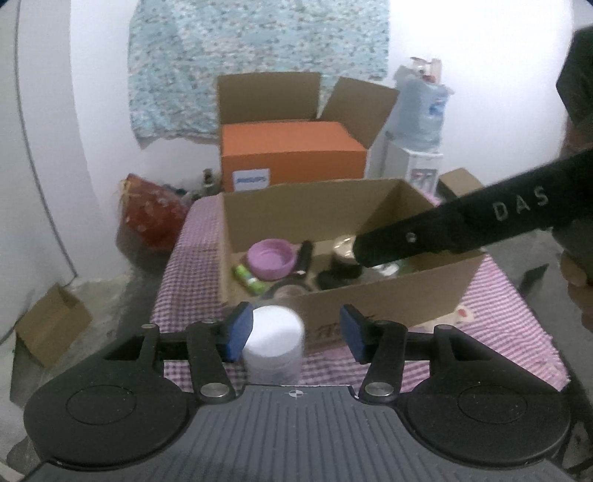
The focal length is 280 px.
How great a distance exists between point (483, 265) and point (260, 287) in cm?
40.4

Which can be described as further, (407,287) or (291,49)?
(291,49)

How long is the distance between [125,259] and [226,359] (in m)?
1.167

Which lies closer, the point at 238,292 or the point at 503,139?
the point at 238,292

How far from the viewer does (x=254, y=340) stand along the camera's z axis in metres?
0.205

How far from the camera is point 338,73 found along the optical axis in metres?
1.251

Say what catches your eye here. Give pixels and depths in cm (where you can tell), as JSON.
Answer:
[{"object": "purple checked cloth", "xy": [511, 326], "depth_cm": 32.0}, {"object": "white cylindrical bottle", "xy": [273, 343], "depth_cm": 20.3}, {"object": "water jug", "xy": [422, 111]}, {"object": "open cardboard box", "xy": [370, 300], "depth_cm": 26.6}]

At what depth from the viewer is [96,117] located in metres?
0.767

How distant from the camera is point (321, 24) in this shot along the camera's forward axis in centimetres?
107.1

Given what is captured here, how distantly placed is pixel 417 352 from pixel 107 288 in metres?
1.221

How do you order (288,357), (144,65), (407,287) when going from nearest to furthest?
(288,357), (407,287), (144,65)

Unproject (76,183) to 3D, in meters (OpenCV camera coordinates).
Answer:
(-0.804, -0.222, 0.758)

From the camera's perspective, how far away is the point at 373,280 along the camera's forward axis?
14.35 inches

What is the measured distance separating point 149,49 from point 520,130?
2.706m

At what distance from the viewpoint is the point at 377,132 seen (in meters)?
0.738

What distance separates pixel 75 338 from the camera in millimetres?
740

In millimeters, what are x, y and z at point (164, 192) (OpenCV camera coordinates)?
(-583, -229, 1100)

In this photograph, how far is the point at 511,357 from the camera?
27.8 cm
